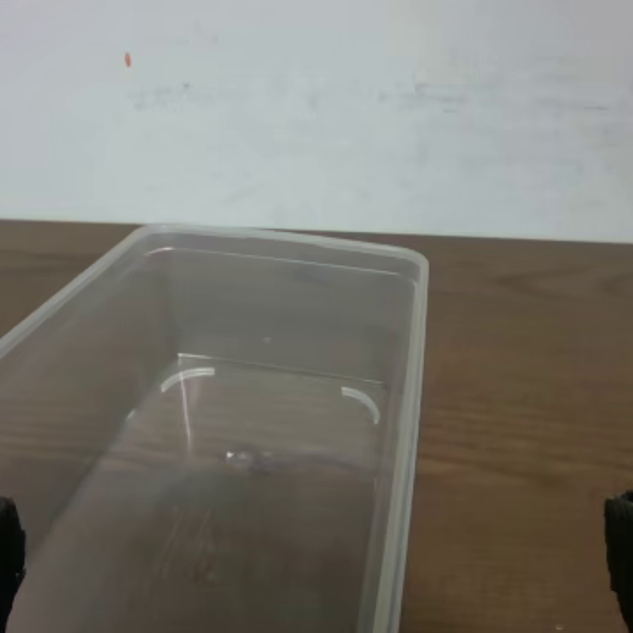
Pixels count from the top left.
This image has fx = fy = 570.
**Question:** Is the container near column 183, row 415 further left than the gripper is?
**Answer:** Yes

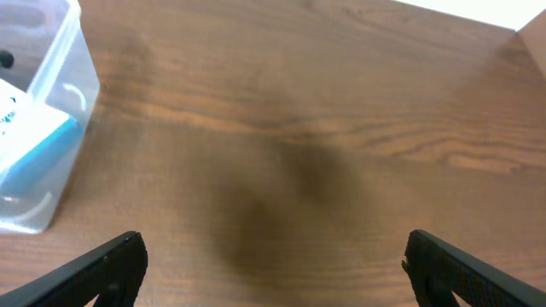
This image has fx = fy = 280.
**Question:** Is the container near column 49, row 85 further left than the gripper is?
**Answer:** Yes

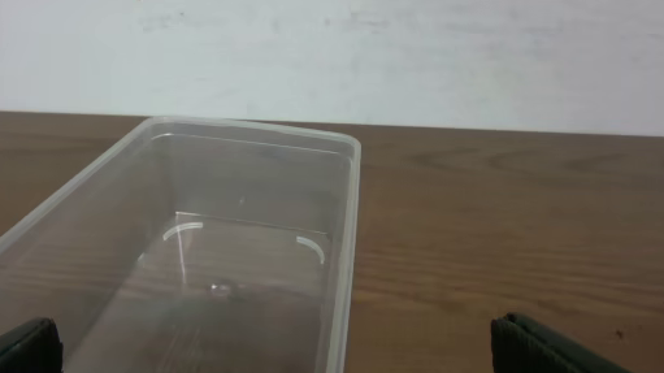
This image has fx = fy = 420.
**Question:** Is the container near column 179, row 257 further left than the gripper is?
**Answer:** Yes

